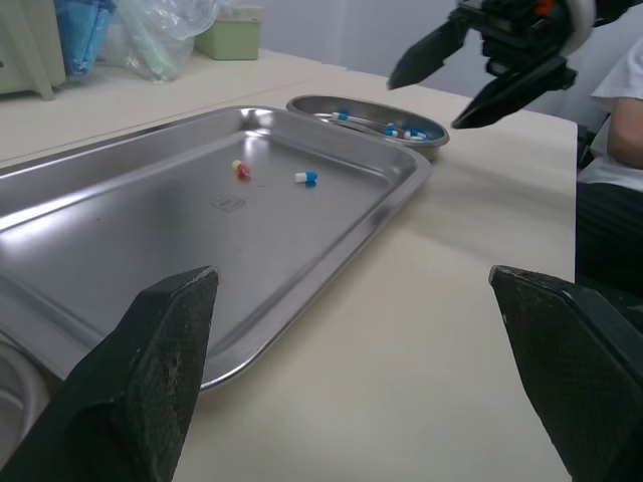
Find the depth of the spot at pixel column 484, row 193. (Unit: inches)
about 13.9in
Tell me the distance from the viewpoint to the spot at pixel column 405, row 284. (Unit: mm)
about 234mm
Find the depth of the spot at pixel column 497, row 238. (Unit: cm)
about 29.1cm
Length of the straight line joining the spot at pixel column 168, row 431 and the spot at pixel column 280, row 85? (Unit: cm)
about 57.7cm
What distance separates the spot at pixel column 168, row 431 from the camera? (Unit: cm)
about 6.7cm
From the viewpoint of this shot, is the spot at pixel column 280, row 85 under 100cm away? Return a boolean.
true
